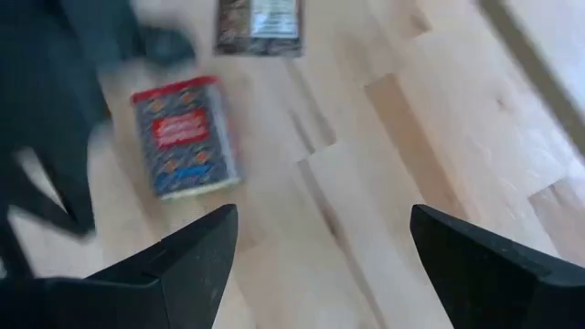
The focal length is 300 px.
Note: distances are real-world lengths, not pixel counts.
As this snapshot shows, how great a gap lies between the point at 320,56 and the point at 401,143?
108 millimetres

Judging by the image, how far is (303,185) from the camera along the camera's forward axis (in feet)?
0.850

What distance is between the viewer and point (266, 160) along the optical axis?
10.21 inches

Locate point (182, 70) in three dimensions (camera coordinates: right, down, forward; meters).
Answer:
(-0.103, -0.085, 0.262)

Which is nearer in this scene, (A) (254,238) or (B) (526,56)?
(A) (254,238)

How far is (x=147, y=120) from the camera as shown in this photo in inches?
8.32

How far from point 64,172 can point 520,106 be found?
35.6 centimetres

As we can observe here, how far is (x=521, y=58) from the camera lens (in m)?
0.281

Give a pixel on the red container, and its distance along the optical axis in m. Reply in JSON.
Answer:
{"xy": [183, 137], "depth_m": 0.211}

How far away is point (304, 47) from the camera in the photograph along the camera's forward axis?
0.888 feet

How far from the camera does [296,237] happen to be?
25.5 cm

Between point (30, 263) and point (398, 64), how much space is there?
14.15 inches

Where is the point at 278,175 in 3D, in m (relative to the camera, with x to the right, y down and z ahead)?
(-0.017, 0.008, 0.259)

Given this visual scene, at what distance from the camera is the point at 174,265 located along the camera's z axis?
62mm

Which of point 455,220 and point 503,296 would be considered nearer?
point 503,296

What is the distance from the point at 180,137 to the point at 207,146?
0.79 inches

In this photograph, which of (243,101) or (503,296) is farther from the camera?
(243,101)

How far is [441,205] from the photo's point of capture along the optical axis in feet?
0.866
